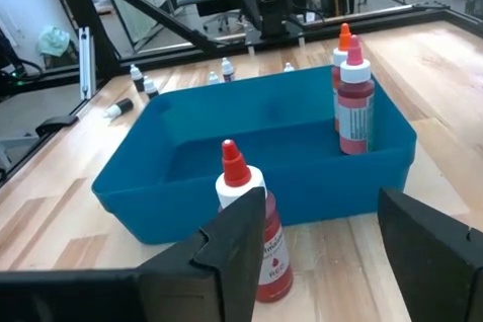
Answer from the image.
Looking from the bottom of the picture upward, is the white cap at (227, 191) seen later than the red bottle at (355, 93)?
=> No.
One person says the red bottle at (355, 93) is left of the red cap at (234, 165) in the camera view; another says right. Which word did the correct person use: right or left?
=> Right.
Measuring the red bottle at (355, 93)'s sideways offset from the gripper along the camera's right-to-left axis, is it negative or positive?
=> Negative.
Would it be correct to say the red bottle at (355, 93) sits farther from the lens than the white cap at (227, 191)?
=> Yes.
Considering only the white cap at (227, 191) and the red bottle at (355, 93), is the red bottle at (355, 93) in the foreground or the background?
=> The background.
